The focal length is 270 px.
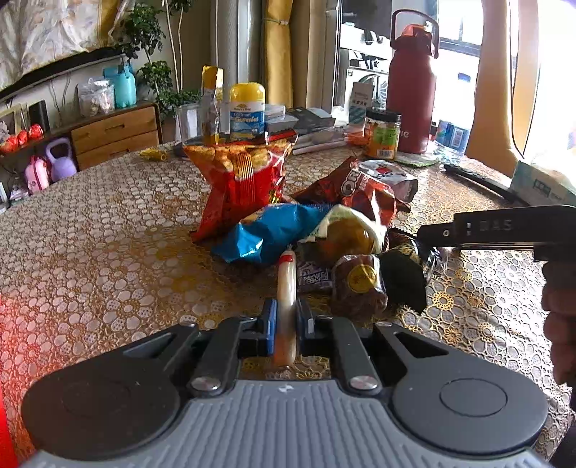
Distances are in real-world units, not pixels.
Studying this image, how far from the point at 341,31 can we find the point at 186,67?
925 millimetres

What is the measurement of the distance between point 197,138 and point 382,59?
1827 mm

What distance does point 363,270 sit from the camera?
0.513 feet

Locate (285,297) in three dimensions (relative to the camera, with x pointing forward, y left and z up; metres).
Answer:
(0.135, 0.000, -0.029)

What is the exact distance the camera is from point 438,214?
0.286 m

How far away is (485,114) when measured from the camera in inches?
24.14

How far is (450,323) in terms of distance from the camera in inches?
6.40

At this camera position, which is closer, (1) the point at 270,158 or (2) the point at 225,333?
(2) the point at 225,333

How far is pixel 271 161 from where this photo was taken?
206mm

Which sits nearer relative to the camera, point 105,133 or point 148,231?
point 148,231

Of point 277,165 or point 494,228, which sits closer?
point 494,228

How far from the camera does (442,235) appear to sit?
158mm

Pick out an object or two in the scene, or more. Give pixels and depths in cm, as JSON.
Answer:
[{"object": "sausage stick", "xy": [287, 284], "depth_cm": 14.1}, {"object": "bench", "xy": [108, 234], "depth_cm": 23.9}]

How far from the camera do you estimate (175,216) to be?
267mm

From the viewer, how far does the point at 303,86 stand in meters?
1.369

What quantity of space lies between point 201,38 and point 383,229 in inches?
67.46

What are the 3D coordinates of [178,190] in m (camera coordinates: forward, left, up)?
(0.316, 0.135, 0.062)

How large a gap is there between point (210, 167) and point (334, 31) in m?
1.460
